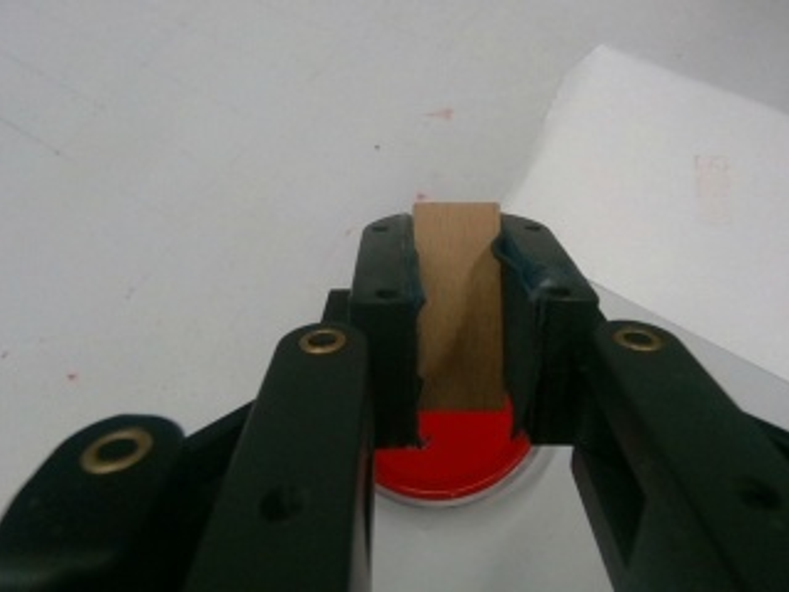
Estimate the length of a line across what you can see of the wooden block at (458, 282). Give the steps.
Real size ~ 3.9 cm
Edge pixels: (456, 202), (462, 407)
Size in the image = sqrt((462 - 456)**2 + (407 - 202)**2) = 205 px
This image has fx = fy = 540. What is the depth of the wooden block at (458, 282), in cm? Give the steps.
Distance = focal length * real size / size in the image = 540 * 3.9 / 205 = 10.3 cm
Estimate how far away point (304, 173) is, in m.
0.23
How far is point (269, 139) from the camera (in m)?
0.24
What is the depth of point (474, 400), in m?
0.10
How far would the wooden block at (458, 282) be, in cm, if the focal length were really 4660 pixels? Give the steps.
Distance = focal length * real size / size in the image = 4660 * 3.9 / 205 = 88.7 cm
